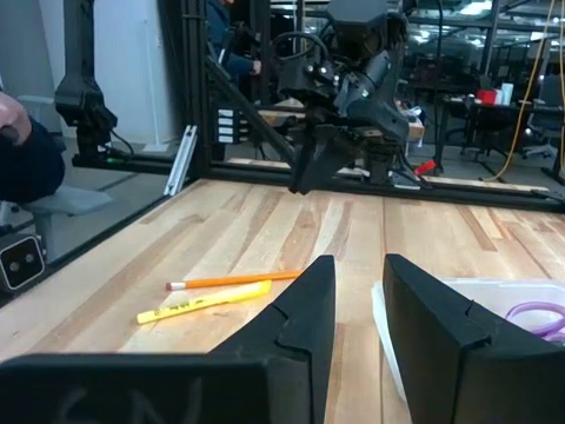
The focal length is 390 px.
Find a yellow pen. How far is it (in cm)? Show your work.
Pixel: (234, 295)
Endpoints: (137, 317), (270, 286)
Size in the image = sqrt((270 - 137)^2 + (317 - 286)^2) = 137 px
True size: about 13.3 cm
Depth = focal length * true size / size in the image = 390 * 13.3 / 137 = 37.9 cm
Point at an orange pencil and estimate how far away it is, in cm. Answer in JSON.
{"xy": [200, 283], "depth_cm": 42.3}
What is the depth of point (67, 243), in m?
0.500
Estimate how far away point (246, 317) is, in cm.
37.7
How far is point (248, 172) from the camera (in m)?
0.794
